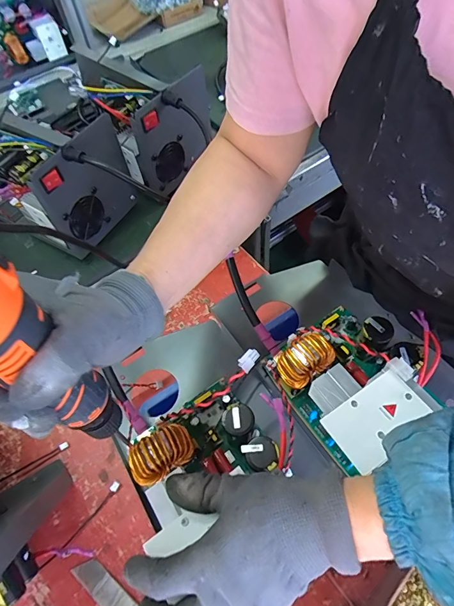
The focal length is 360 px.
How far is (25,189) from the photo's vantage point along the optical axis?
20.18 inches

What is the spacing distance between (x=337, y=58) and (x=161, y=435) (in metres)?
0.306

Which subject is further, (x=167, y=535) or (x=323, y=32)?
(x=167, y=535)

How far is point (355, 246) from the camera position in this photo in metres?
0.426

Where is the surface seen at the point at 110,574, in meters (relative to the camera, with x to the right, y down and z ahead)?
(-0.125, 0.291, 0.391)

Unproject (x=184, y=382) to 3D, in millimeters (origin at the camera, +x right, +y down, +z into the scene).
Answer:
(-48, 90, 412)

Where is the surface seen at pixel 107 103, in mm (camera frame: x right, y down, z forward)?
(-188, -313, 573)

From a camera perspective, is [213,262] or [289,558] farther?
[213,262]

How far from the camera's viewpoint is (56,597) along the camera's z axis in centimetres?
38.5

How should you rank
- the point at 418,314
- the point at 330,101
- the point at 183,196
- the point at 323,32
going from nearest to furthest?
1. the point at 323,32
2. the point at 330,101
3. the point at 183,196
4. the point at 418,314

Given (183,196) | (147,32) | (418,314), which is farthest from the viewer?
(147,32)

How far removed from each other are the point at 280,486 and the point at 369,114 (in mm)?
240

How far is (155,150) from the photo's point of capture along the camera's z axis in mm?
576

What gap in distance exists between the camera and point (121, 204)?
24.19 inches

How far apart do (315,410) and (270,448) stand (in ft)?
0.254

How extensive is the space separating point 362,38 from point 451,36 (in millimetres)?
41

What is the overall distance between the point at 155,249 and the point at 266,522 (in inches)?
8.02

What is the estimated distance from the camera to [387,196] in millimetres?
216

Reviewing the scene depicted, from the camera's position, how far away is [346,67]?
20.4cm

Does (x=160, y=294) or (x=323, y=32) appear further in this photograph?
(x=160, y=294)

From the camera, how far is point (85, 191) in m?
0.536

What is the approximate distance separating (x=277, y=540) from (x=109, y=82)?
2.268 feet

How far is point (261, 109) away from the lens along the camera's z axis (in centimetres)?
27.8
